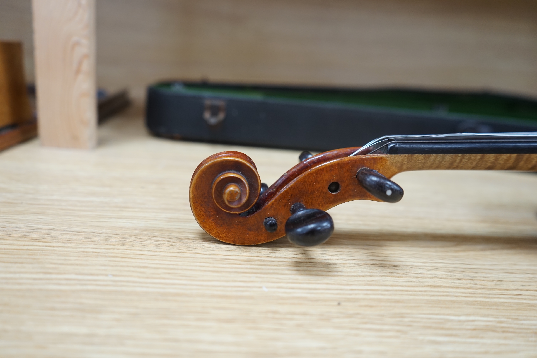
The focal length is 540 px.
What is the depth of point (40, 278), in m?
0.267
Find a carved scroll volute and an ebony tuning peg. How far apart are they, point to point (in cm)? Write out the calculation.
Carved scroll volute: pixel (224, 185), depth ≈ 29.1 cm
Ebony tuning peg: pixel (379, 185), depth ≈ 27.1 cm
Difference across the image ≈ 8.0 cm
Depth difference = 29.1 - 27.1 = 2.0 cm
Distance = √(difference across the image² + depth difference²) = √(8.0² + 2.0²) = 8.2 cm
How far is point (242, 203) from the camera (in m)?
0.292
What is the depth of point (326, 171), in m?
0.305
